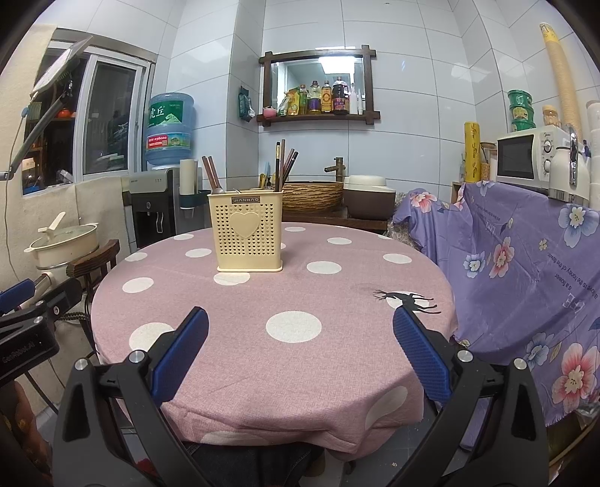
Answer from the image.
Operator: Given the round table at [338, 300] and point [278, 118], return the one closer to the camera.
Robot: The round table at [338, 300]
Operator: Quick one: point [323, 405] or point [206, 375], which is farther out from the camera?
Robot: Point [206, 375]
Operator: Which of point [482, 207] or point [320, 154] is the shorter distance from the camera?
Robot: Point [482, 207]
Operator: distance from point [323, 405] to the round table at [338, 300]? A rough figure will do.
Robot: Roughly 8 inches
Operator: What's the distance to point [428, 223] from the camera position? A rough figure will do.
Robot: Roughly 33 inches
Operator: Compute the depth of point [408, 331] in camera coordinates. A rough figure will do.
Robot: Roughly 4 inches
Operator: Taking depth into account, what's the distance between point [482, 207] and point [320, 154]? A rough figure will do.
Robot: Roughly 39 inches
